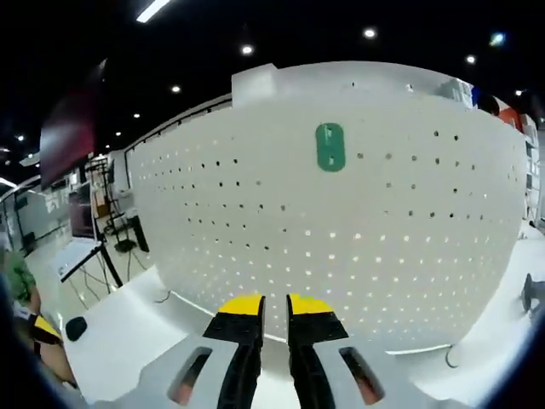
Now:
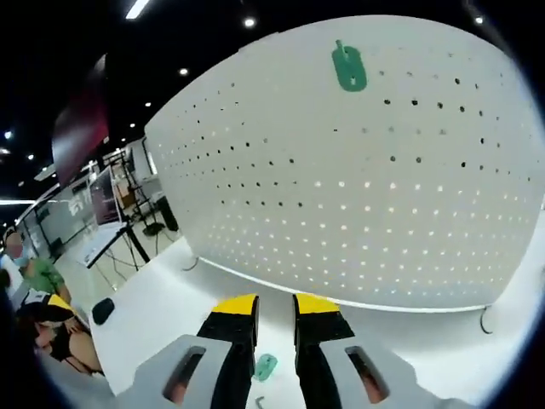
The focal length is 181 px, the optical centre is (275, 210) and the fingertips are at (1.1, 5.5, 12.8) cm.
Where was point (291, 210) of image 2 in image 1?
[277, 255]
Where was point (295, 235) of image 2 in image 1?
[278, 279]
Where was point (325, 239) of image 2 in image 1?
[309, 285]
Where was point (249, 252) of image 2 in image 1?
[227, 291]
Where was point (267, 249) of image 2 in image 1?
[247, 289]
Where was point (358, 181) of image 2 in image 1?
[342, 232]
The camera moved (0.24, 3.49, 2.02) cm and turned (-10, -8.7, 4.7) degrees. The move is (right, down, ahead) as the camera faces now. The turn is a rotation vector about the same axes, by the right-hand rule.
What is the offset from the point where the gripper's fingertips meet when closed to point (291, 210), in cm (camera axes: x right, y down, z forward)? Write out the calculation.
Match in image 1: (277, 255)
Lens distortion: too large to triangulate
Estimated depth ≈ 21.4 cm
Right of the camera = (x − centre x) × depth / focal length = (291 − 275) × 21.4 / 181 = 1.9 cm
Down from the camera = (y − centre y) × depth / focal length = (210 − 210) × 21.4 / 181 = 0.0 cm
From the fingertips = (right, down, depth) − fingertips = (1.9, 0.0, 21.4) − (1.1, 5.5, 12.8) = (0.8, -5.5, 8.6) cm
Is that point where the fingertips would close? no
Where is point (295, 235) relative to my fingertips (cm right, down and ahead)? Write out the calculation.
Match in image 1: (278, 279)
Lens distortion: too large to triangulate
Estimated depth ≈ 23.1 cm
Right of the camera = (x − centre x) × depth / focal length = (295 − 275) × 23.1 / 181 = 2.6 cm
Down from the camera = (y − centre y) × depth / focal length = (235 − 210) × 23.1 / 181 = 3.2 cm
From the fingertips = (right, down, depth) − fingertips = (2.6, 3.2, 23.1) − (1.1, 5.5, 12.8) = (1.5, -2.3, 10.3) cm
Is that point where the fingertips would close? no
